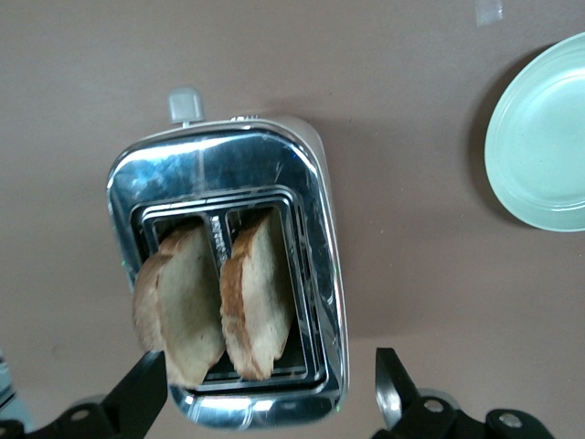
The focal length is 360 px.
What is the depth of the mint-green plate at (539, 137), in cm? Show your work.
True size ≈ 17.3 cm
Edges: (534, 58), (534, 226)
Size in pixels = 226 − 58 = 168 px
Distance = focal length × true size / size in pixels = 360 × 17.3 / 168 = 37.1 cm
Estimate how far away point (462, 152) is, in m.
0.388
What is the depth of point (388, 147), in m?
0.392
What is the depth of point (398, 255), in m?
0.431
